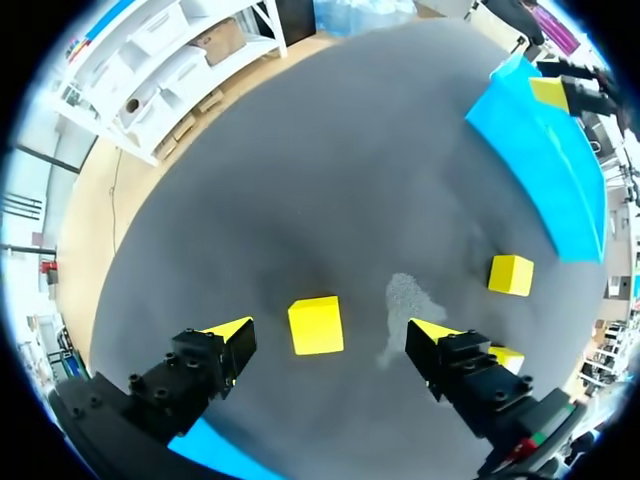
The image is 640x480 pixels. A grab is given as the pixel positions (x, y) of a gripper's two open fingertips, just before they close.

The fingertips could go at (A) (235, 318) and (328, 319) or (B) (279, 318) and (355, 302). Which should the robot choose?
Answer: B

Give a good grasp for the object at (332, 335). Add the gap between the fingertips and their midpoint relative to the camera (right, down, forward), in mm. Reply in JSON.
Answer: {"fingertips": [[283, 324], [356, 315]], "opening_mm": 53, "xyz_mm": [-8, 53, 141]}

